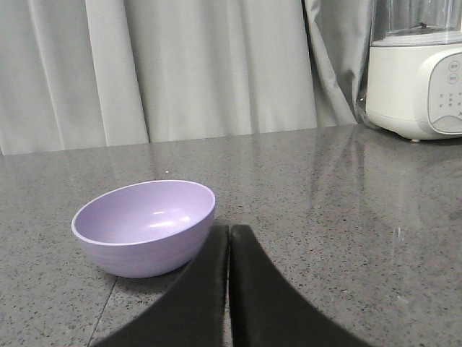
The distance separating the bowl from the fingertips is 287 mm.
